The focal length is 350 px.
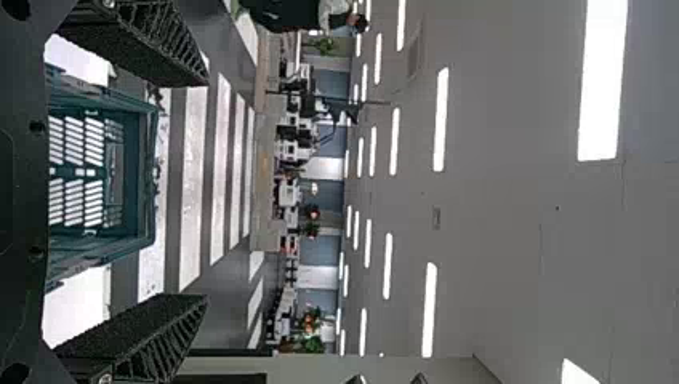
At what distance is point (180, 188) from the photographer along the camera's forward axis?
2.97 m

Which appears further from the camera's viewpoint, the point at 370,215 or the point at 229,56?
the point at 370,215

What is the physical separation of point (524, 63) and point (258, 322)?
7825 mm

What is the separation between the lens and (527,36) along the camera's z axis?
2636mm

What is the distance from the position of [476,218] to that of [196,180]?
273.0cm

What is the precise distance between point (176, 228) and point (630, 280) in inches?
121.54

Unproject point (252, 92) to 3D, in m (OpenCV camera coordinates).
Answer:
(-1.524, -1.718, 6.042)

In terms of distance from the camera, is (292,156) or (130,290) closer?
(130,290)

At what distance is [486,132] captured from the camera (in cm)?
320.6

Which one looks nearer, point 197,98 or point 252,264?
point 197,98

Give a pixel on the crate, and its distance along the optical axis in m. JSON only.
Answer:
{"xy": [144, 175], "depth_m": 0.492}

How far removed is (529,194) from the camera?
8.218ft

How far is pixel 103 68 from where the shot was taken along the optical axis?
183.8 centimetres

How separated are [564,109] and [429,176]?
2.54m

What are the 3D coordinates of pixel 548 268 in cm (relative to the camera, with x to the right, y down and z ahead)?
(136.7, 51.0, 225.8)

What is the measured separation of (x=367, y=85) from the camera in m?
10.23

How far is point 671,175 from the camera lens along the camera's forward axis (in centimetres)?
149.4

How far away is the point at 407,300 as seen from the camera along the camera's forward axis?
5.37 metres
